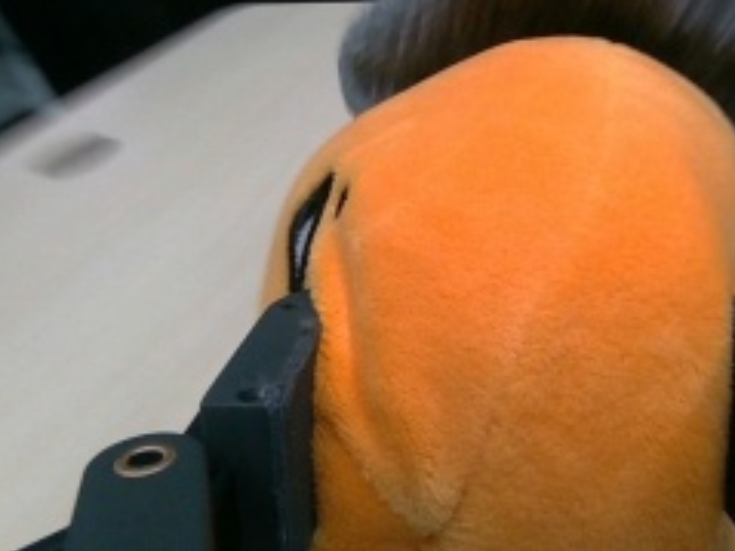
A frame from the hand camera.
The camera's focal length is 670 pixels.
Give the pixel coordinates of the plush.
column 539, row 275
